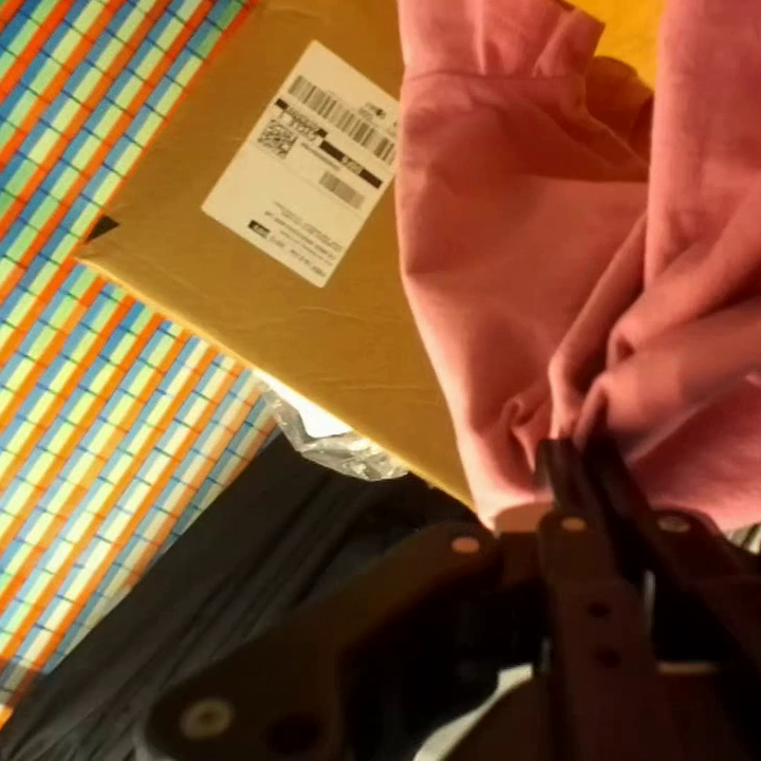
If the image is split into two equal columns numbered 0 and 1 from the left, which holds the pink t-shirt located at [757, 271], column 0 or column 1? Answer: column 1
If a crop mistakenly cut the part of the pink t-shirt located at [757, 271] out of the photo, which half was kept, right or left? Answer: left
